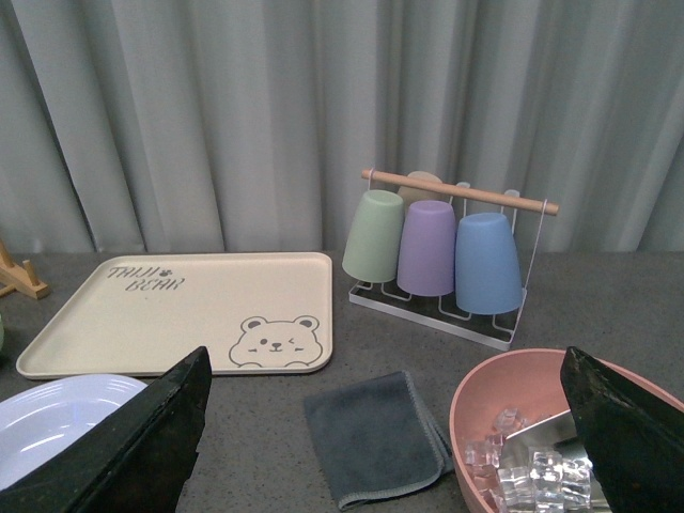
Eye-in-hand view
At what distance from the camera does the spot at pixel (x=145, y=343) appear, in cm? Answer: about 55.7 cm
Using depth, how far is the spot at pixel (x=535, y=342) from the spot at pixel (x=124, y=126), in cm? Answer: about 69.2 cm
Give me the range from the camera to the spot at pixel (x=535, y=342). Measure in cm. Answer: about 55.7 cm
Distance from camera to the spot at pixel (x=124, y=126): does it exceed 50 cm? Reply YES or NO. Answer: YES
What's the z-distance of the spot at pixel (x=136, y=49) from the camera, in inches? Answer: about 23.0 in
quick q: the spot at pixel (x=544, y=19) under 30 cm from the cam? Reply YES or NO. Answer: NO
